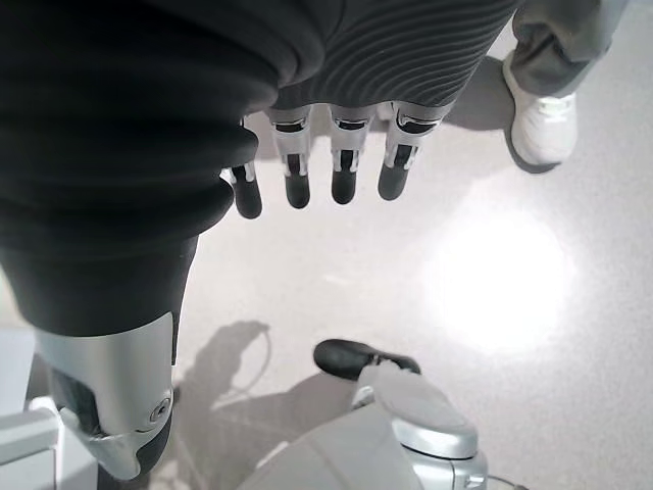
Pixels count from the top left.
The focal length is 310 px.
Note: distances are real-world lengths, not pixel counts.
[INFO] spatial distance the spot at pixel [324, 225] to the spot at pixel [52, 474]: 58.8 centimetres
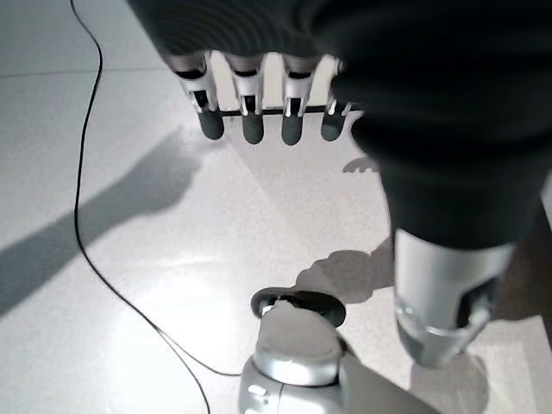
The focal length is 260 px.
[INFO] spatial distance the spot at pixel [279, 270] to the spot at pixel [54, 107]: 72.8 centimetres
